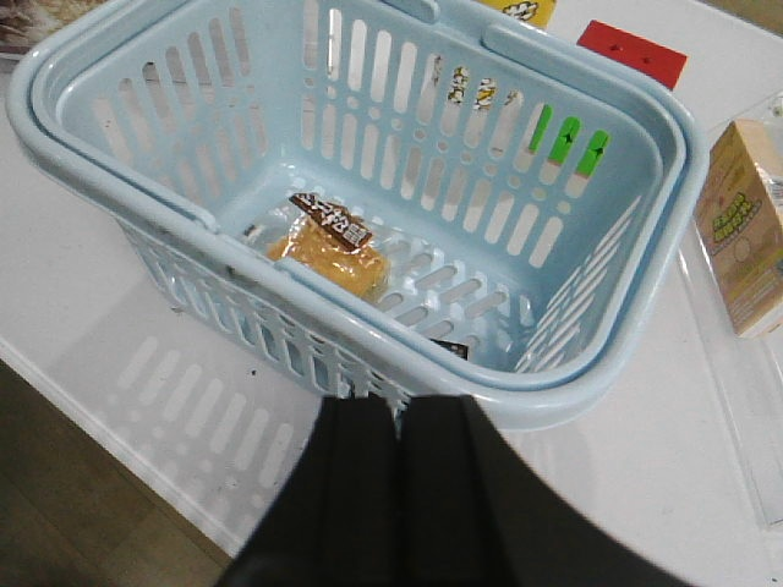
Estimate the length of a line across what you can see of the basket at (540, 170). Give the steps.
True size ≈ 31.1 cm
Edges: (42, 44), (648, 306)
Size in the image = √((648 - 42)² + (306 - 44)²) = 660 px
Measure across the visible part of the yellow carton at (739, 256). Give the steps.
True size ≈ 16.9 cm
Edges: (739, 120), (739, 334)
Size in the image = 334 - 120 = 214 px
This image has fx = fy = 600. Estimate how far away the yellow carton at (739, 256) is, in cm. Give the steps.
Distance from the camera = focal length · true size / size in the image = 600 · 16.9 / 214 = 47.4 cm
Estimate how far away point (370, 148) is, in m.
0.468
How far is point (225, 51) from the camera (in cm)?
39.9
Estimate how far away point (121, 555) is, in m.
1.045
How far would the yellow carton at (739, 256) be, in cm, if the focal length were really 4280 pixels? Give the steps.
Distance from the camera = focal length · true size / size in the image = 4280 · 16.9 / 214 = 338.0 cm
